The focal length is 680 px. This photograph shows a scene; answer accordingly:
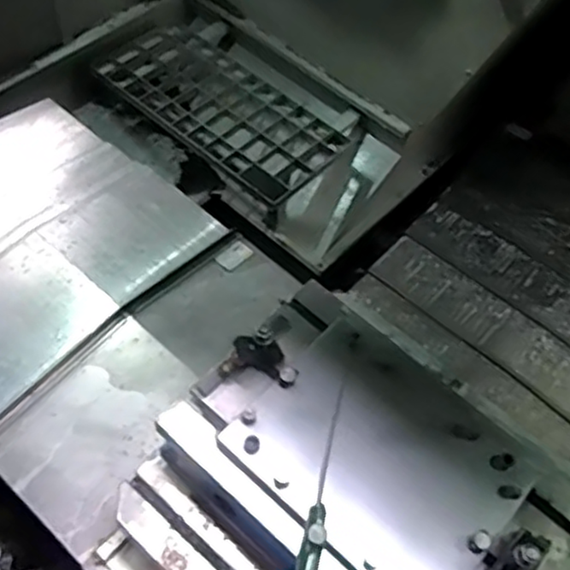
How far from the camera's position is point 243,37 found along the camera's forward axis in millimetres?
2052

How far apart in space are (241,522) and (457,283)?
1030 millimetres

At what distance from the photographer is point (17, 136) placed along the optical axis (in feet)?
5.581

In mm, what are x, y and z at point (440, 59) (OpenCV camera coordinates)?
(383, -555, 1673)

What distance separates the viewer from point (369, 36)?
5.818 ft

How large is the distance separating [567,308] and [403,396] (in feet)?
3.037

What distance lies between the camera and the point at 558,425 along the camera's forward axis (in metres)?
1.616

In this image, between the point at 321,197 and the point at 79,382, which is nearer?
the point at 79,382

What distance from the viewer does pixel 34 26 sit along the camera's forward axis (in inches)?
70.38

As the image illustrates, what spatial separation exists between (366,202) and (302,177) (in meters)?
0.229

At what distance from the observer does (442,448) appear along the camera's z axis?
39.55 inches

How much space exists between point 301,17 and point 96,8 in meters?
0.567

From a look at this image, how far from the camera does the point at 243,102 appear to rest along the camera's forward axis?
191.7 cm

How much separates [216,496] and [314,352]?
27.0 cm

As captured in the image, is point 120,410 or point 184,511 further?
point 120,410

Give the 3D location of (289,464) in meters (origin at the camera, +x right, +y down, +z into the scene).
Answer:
(0.006, 0.256, 0.959)

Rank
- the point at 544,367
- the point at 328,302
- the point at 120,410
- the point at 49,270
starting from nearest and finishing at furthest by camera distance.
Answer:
the point at 328,302, the point at 120,410, the point at 49,270, the point at 544,367

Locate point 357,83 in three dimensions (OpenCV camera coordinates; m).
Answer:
(0.199, -0.552, 1.863)

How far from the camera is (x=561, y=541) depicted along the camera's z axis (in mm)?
962

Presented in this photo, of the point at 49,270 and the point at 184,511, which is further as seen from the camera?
the point at 49,270

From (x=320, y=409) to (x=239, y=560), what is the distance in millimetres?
274

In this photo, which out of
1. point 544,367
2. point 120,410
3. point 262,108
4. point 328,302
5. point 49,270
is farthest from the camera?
point 262,108

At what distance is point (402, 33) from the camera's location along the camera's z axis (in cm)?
171.2
